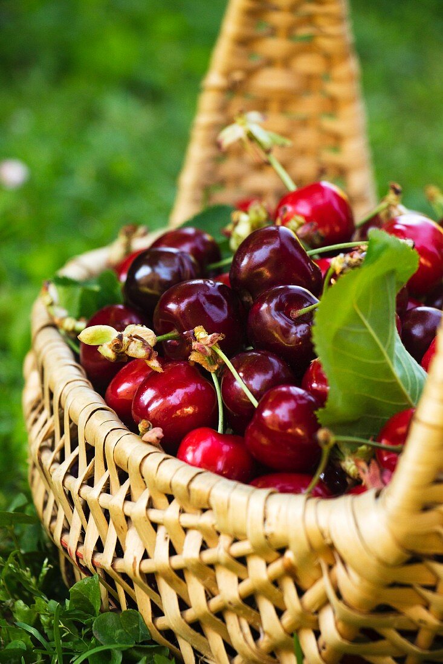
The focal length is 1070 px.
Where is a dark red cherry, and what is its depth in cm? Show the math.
Location: (176, 402)
Endpoints: (132, 414), (215, 392)
Size in pixels = sqrt((215 - 132)^2 + (414 - 392)^2) = 86 px
Physical size ≈ 2.7 cm
Distance from the camera = focal length * physical size / size in pixels = 1070 * 2.7 / 86 = 33.6 cm
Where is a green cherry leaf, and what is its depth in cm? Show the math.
Location: (366, 341)
Endpoints: (358, 435), (376, 230)
Size in pixels = sqrt((376 - 358)^2 + (435 - 230)^2) = 206 px
Physical size ≈ 5.8 cm
Distance from the camera = focal length * physical size / size in pixels = 1070 * 5.8 / 206 = 30.1 cm
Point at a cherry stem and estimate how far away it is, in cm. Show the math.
Location: (368, 443)
Endpoints: (332, 436), (402, 450)
Size in pixels = sqrt((402 - 332)^2 + (450 - 436)^2) = 71 px
Physical size ≈ 1.9 cm
Distance from the camera = focal length * physical size / size in pixels = 1070 * 1.9 / 71 = 28.6 cm
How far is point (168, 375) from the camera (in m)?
0.34
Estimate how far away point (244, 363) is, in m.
0.34
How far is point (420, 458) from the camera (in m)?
0.26
